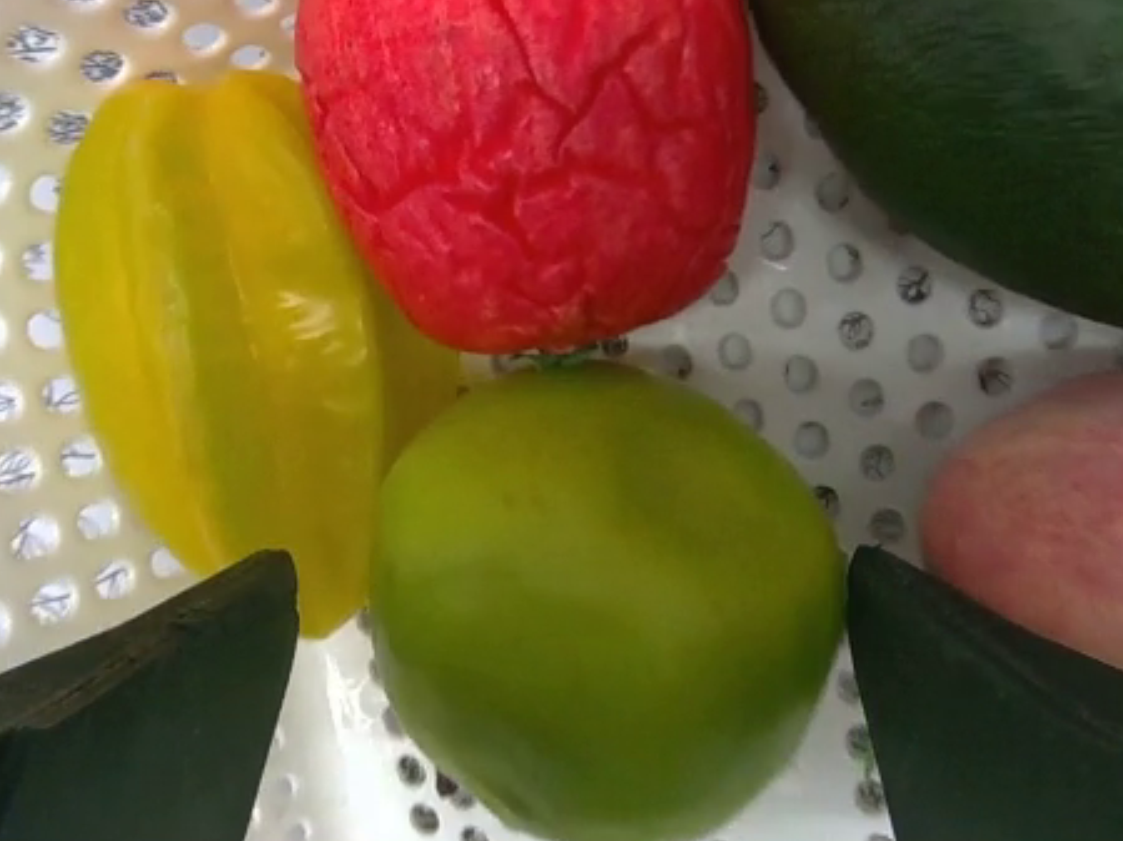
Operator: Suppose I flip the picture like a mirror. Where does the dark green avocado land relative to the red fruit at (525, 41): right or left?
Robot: left
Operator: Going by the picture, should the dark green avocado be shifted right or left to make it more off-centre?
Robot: right
